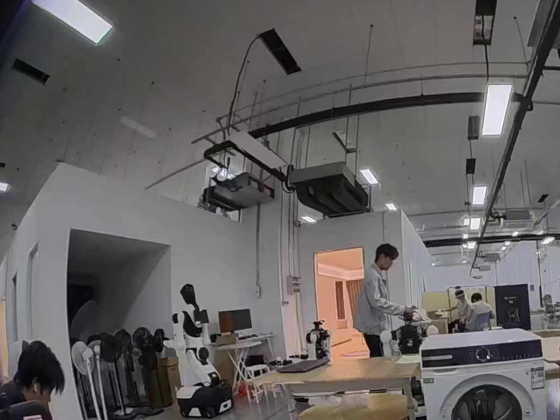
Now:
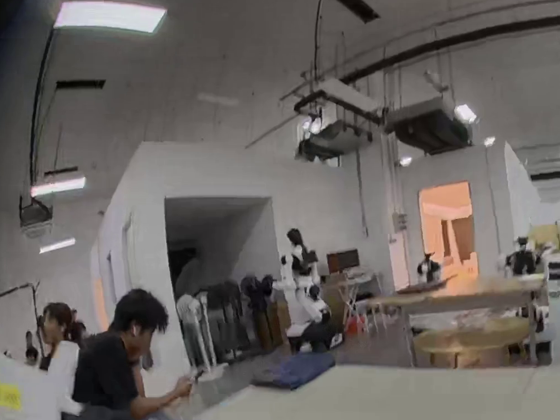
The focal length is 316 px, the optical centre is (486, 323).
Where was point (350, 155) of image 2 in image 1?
[251, 210]
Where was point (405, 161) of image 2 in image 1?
[304, 221]
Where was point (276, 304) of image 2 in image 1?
[167, 360]
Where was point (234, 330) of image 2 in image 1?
[124, 385]
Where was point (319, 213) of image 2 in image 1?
[215, 268]
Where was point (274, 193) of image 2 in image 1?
[173, 241]
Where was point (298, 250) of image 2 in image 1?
[190, 308]
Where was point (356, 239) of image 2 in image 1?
[249, 298]
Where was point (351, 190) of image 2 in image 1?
[249, 247]
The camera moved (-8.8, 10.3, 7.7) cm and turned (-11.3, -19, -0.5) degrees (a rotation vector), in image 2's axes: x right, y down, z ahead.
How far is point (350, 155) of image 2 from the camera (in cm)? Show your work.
In image 1: (251, 210)
Lens distortion: too large to triangulate
Depth: about 558.8 cm
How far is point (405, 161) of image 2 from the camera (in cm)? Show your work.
In image 1: (304, 221)
Lens distortion: too large to triangulate
Depth: about 610.6 cm
